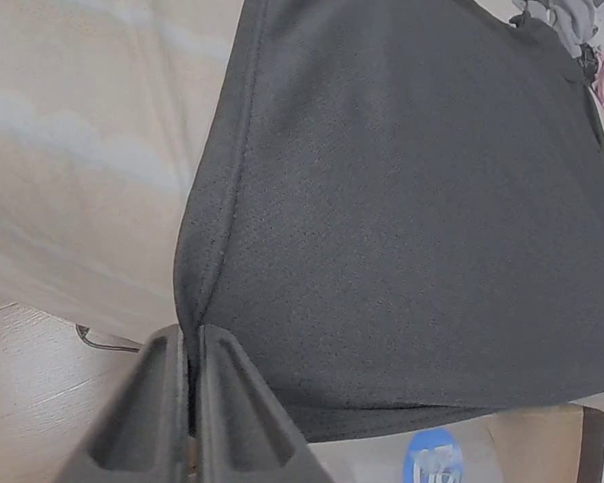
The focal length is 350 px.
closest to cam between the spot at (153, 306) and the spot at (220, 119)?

the spot at (220, 119)

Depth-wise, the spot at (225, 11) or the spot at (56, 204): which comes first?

the spot at (56, 204)

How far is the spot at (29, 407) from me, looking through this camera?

38.7 cm

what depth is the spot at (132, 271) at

16.4 cm

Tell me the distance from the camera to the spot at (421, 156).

22.0 cm

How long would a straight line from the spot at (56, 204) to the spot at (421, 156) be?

20.5 cm

